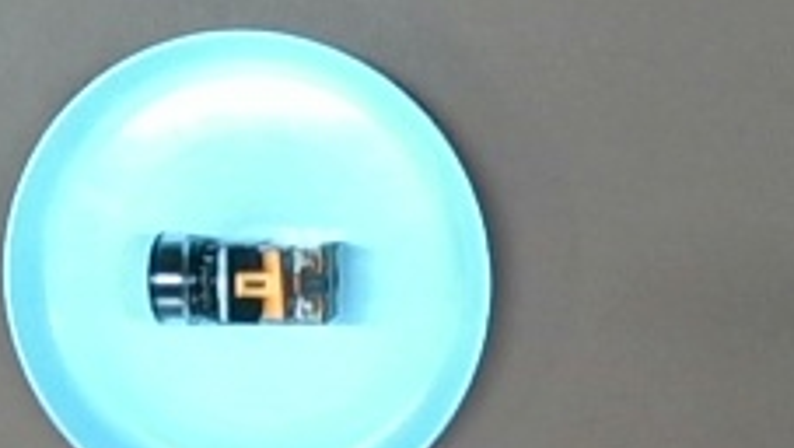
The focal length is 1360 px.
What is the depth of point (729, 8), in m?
0.491
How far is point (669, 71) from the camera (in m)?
0.497
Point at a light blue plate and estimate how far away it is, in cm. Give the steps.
Position in the image: (229, 131)
Opposite edges: (5, 278), (491, 278)
Size in the image = 491 - 5 = 486 px
Physical size ~ 18.5 cm
Distance = focal length * physical size / size in the image = 1360 * 18.5 / 486 = 51.8 cm
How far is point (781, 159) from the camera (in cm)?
50.1
